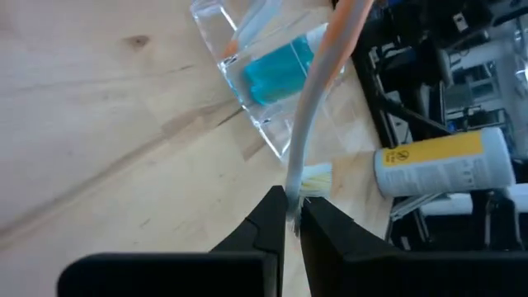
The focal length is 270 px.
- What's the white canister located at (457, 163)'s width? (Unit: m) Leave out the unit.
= 0.103
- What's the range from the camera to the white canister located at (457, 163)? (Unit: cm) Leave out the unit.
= 46.3
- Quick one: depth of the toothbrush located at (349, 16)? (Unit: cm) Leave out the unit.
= 6.0
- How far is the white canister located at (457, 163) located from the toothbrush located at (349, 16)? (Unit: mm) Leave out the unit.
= 515
